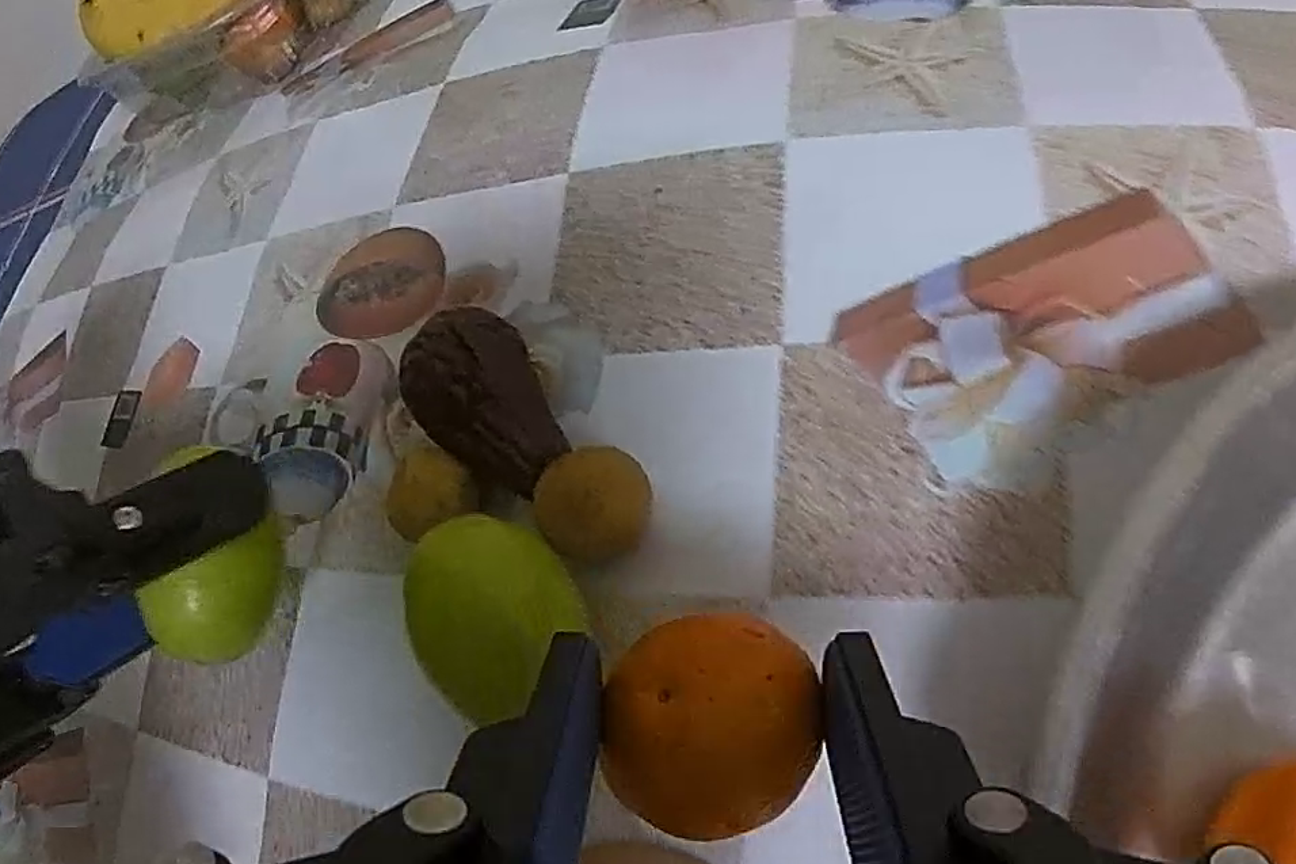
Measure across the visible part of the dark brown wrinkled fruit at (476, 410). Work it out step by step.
Real size ≈ 3.2 cm
Endpoints: (445, 450), (527, 348)
Size in the image = √((527 - 445)² + (450 - 348)²) = 131 px
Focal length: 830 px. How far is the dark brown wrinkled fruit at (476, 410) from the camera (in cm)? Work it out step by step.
Distance = focal length × real size / size in the image = 830 × 3.2 / 131 = 20.3 cm
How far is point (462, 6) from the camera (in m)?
0.315
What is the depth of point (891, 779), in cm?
8.4
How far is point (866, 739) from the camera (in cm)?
9.2
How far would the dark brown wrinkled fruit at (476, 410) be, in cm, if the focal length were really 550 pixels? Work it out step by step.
Distance = focal length × real size / size in the image = 550 × 3.2 / 131 = 13.4 cm
